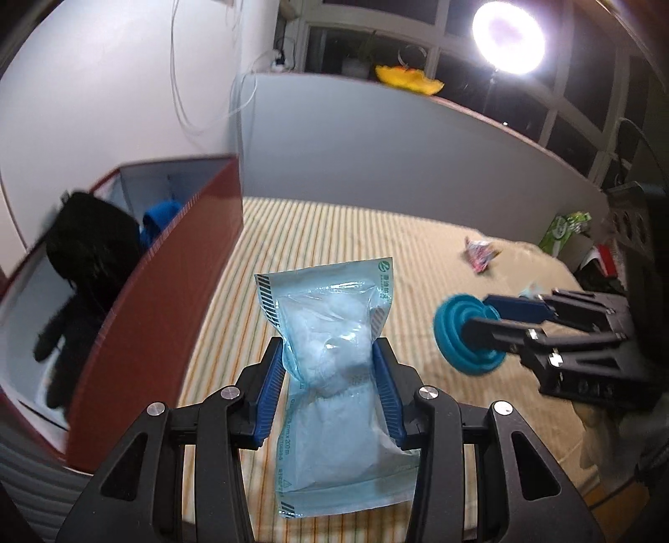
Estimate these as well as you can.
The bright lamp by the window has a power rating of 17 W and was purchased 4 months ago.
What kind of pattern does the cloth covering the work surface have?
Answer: The cloth has a striped pattern.
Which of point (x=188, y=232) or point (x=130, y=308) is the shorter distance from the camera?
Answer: point (x=130, y=308)
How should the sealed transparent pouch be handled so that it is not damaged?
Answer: Grip it gently, without tearing it.
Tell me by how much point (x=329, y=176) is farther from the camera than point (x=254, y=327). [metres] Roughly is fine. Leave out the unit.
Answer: 0.45
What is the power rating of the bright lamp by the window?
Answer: The lamp has a power rating of 17 W.
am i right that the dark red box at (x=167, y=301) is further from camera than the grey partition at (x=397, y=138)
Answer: No.
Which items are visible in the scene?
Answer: The scene contains a sealed pouch, a teal round object, small wrapped items, a yellow dish, an open box with dark items inside, a bright lamp and robotic grippers.
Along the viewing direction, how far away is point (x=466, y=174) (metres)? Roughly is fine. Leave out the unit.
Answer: 0.61
